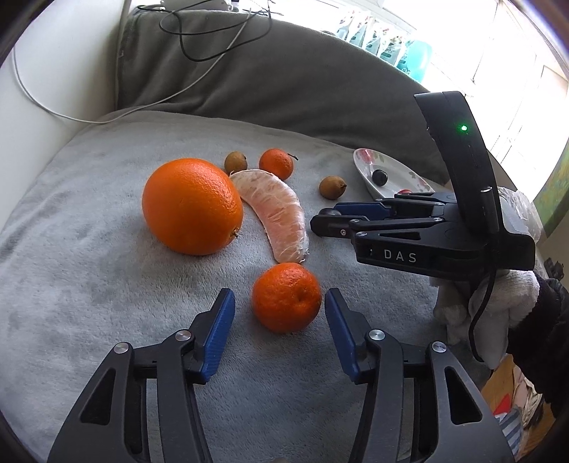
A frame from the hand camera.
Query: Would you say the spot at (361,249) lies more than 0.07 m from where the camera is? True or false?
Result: True
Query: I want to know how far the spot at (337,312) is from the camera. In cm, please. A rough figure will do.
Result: The depth is 9 cm.
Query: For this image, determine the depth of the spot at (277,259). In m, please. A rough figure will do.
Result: Maybe 0.16 m.
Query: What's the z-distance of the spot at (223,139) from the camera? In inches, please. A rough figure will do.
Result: 10 in.
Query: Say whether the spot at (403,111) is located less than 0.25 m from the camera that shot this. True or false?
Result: False
